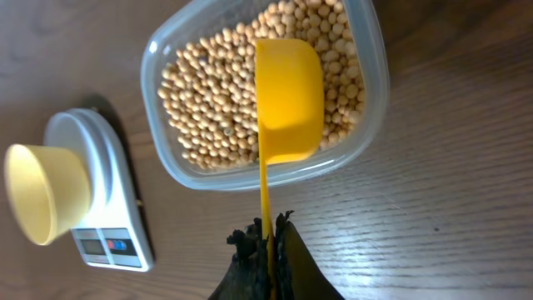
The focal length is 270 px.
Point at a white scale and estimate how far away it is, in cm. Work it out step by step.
Position in the image: (110, 237)
Opposite edges: (72, 109), (121, 268)
Apparent size = √((121 − 72)² + (268 − 109)²) = 166 px
Physical size ≈ 21.8 cm
Distance = focal length × physical size ÷ apparent size = 270 × 21.8 ÷ 166 = 35.5 cm
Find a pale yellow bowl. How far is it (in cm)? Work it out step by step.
Position in the image: (47, 180)
Opposite edges: (38, 146), (60, 234)
Apparent size = √((60 − 38)² + (234 − 146)²) = 91 px
Physical size ≈ 10.1 cm
Distance = focal length × physical size ÷ apparent size = 270 × 10.1 ÷ 91 = 30.0 cm
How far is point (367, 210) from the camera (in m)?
0.203
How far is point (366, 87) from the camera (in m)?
0.128
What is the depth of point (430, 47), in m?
0.170
